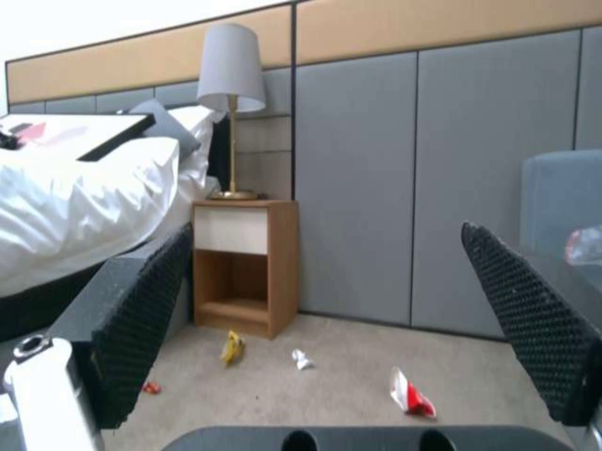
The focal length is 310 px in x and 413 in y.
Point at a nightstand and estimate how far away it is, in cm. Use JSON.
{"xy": [244, 267], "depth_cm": 163.2}
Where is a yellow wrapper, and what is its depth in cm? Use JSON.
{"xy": [232, 347], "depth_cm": 114.7}
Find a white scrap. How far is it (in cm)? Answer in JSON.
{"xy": [301, 358], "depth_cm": 112.9}
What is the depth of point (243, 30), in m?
1.346
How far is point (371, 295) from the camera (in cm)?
145.4
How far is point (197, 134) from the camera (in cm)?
147.9
